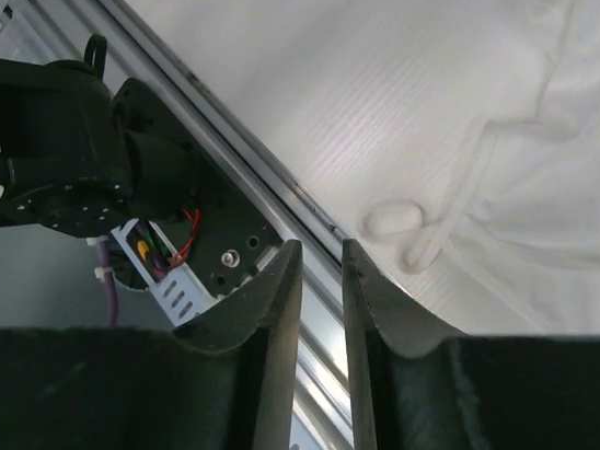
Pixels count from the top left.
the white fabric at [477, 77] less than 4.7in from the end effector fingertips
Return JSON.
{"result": false}
